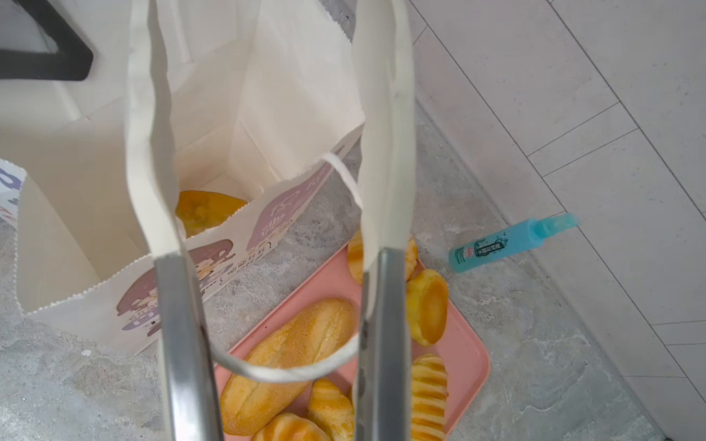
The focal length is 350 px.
**Question:** Are the camera and the point at (241,402) less than 800 mm apart? Write 1 for yes and 0 for no.
**Answer:** 1

**Question:** The pink tray at (471,356): more than 230 mm from the lens or not? Write 1 for yes and 0 for no.
**Answer:** 1

**Question:** What's the distance to the point at (286,64) from the camera position? Give it in mm.
**Answer:** 255 mm.

**Question:** distance camera the point at (543,40)
Give it in mm.
**Answer:** 520 mm.

**Question:** Camera distance of the point at (602,50)? Give it in mm.
**Answer:** 492 mm.

**Question:** What's the length of the vector from the pink tray at (471,356) to the point at (543,40)? Give it in mm.
**Answer:** 395 mm.

**Question:** Give the depth of the point at (650,69) relative to the camera. Give it in mm.
**Answer:** 475 mm.

